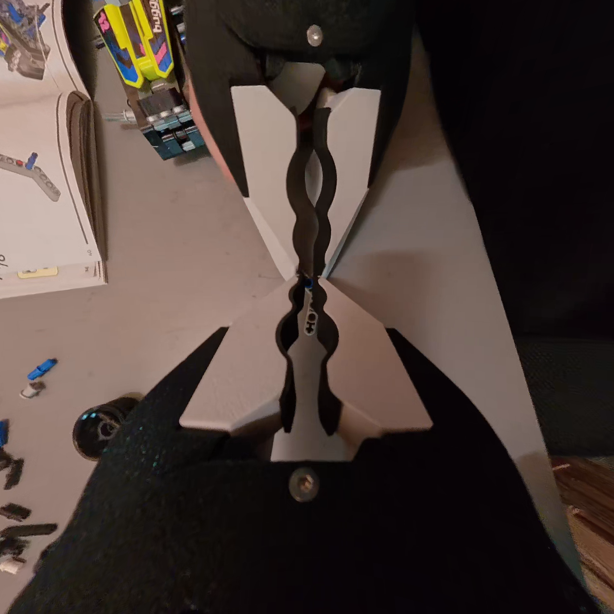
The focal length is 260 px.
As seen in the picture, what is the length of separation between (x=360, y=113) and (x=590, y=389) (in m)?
0.263

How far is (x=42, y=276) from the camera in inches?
6.80

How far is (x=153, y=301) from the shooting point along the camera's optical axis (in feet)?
0.573

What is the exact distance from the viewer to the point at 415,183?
183mm

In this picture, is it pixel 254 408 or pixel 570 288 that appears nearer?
pixel 254 408

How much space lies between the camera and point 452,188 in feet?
0.599

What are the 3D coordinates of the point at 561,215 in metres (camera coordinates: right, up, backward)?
(0.131, 0.047, -0.133)

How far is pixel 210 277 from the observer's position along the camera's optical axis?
0.579ft

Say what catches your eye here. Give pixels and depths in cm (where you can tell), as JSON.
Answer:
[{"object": "small blue pin", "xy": [309, 283]}, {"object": "open instruction booklet", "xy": [40, 199], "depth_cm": 16.3}]

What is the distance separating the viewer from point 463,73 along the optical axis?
0.517 feet

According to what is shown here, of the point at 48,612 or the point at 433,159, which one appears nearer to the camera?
the point at 48,612

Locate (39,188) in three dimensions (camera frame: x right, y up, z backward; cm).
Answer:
(-16.8, 7.5, -16.2)

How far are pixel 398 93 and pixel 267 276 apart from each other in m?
0.119

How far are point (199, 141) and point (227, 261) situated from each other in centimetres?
7.9

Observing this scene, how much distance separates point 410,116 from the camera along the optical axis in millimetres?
187

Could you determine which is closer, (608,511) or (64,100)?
(64,100)

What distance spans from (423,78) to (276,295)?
0.205m

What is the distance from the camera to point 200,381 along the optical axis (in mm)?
75
